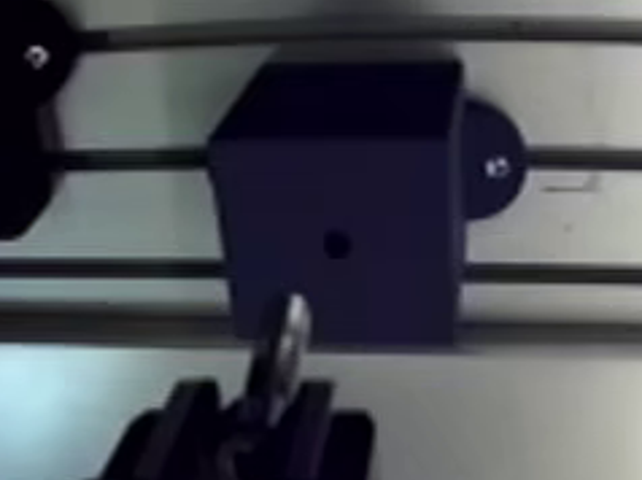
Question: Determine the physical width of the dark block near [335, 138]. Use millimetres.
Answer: 76 millimetres or so.

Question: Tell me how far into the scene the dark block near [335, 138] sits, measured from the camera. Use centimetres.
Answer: 30.7 centimetres from the camera.

